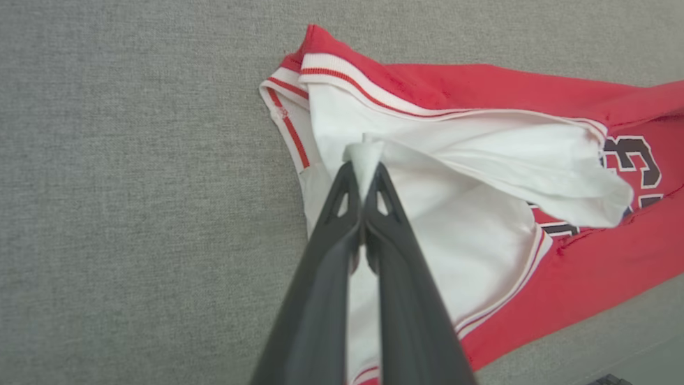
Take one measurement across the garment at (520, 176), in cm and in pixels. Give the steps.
True size ≈ 18.8 cm
Edges: (505, 352), (529, 73)
Apparent size = √((529 - 505)² + (352 - 73)²) = 280 px
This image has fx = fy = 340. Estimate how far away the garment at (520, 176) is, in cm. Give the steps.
Distance = focal length × true size / apparent size = 340 × 18.8 / 280 = 22.8 cm
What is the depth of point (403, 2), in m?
0.239
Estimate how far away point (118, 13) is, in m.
0.180
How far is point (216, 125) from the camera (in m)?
0.179
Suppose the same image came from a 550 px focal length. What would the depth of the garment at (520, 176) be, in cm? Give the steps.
Distance = focal length × true size / apparent size = 550 × 18.8 / 280 = 36.9 cm
